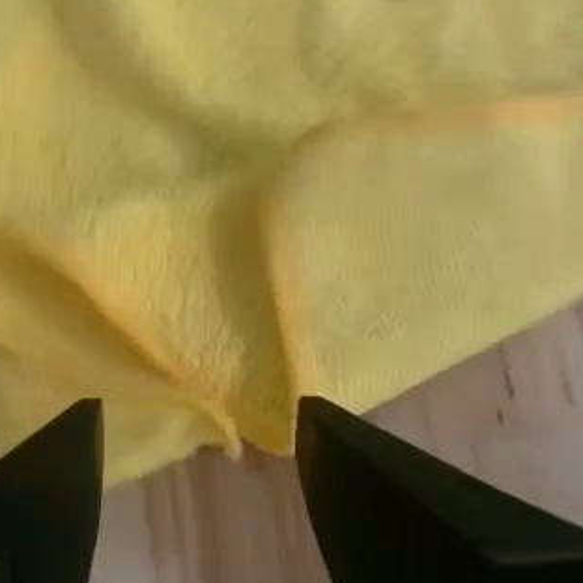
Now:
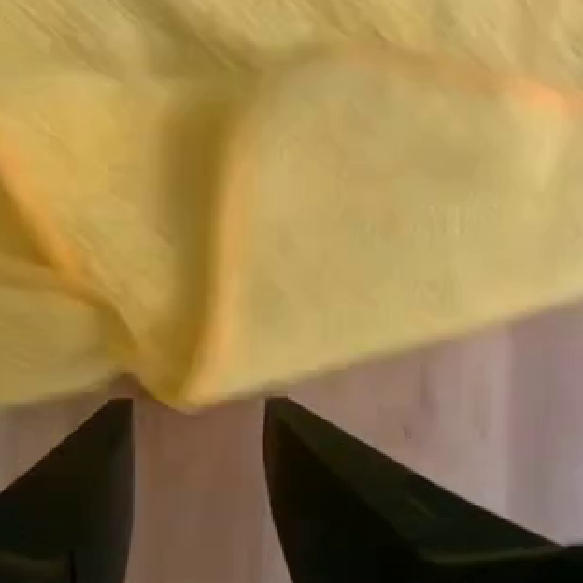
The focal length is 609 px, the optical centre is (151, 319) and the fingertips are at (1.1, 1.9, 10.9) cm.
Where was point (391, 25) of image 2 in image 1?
[379, 77]
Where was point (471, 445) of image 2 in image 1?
[563, 415]
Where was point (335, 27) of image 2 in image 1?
[329, 88]
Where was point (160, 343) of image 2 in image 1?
[253, 395]
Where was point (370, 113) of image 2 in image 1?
[377, 169]
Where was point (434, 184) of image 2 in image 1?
[454, 210]
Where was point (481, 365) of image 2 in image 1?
[557, 346]
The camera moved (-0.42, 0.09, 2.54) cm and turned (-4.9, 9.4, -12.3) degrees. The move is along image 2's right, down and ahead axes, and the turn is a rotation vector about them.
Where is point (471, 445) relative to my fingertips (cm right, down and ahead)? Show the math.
In image 1: (563, 415)
Lens distortion: small
Corrected for the turn = (563, 415) rotated by (4.9, -9.4, 12.3) degrees = (406, 423)
Shift in x = 406 - 471 = -65 px
Pixels from centre = 406 - 151 = 255 px
Depth = (focal length · move right - pixels from centre · move ahead) / shift = (609 · (-0.42) - 255 · 2.54) / (-65) = (-255.78 - 647.7) / (-65) = -903.48 / (-65) = 13.9 cm
Right of the camera = (x - centre x) · depth / focal length = (471 - 151) · 13.9 / 609 = 7.3 cm
Down from the camera = (y - centre y) · depth / focal length = (445 - 319) · 13.9 / 609 = 2.9 cm
From the fingertips = (right, down, depth) - fingertips = (7.3, 2.9, 13.9) - (1.1, 1.9, 10.9) = (6.2, 1.0, 3.0) cm
Between the fingers? no
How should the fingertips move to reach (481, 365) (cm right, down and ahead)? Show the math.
In image 1: (557, 346)
Lens distortion: small
Corrected for the turn = (557, 346) rotated by (4.9, -9.4, 12.3) degrees = (417, 362)
Shift in x = 417 - 481 = -64 px
Pixels from centre = 417 - 151 = 266 px
Depth = (focal length · move right - pixels from centre · move ahead) / shift = (609 · (-0.42) - 266 · 2.54) / (-64) = (-255.78 - 675.64) / (-64) = -931.42 / (-64) = 14.6 cm
Right of the camera = (x - centre x) · depth / focal length = (481 - 151) · 14.6 / 609 = 7.9 cm
Down from the camera = (y - centre y) · depth / focal length = (365 - 319) · 14.6 / 609 = 1.1 cm
From the fingertips = (right, down, depth) - fingertips = (7.9, 1.1, 14.6) - (1.1, 1.9, 10.9) = (6.8, -0.8, 3.7) cm
Between the fingers? no
